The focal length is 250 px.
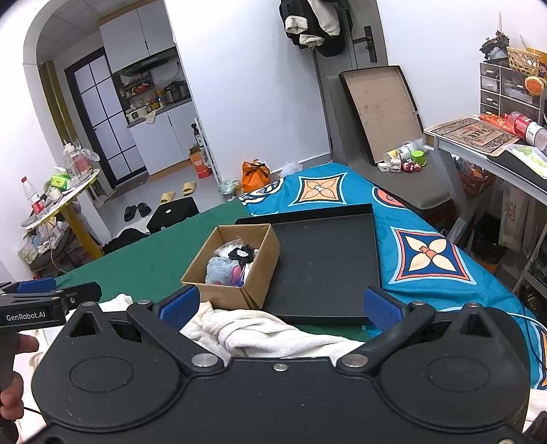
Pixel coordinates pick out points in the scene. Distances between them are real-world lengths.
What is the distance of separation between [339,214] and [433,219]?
1.086 ft

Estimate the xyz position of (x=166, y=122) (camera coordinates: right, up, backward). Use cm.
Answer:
(-127.4, 115.7, -247.7)

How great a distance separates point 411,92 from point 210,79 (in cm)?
122.8

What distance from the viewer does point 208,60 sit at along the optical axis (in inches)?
53.69

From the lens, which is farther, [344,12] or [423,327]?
[344,12]

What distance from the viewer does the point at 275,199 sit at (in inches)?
34.32

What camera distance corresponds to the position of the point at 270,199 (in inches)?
34.65

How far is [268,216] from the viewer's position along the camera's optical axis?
758 millimetres

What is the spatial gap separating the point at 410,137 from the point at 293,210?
68.8 centimetres

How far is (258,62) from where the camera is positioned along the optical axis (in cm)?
148.3

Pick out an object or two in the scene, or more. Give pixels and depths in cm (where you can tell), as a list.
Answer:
- white towel [260,331]: 41.5 cm
- fluffy blue plush [219,268]: 53.8 cm
- black tray [325,266]: 57.6 cm
- desk [518,172]
- cardboard box [226,294]: 46.3 cm

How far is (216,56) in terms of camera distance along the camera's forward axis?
53.86 inches

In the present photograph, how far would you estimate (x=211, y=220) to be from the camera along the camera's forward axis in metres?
0.870

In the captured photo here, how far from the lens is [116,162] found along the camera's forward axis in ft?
9.461

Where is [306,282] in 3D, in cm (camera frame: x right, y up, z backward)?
(5.8, -12.6, -55.2)

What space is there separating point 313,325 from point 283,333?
2.57 inches

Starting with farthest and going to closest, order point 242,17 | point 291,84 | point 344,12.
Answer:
point 291,84
point 242,17
point 344,12

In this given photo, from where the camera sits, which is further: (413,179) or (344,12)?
(344,12)
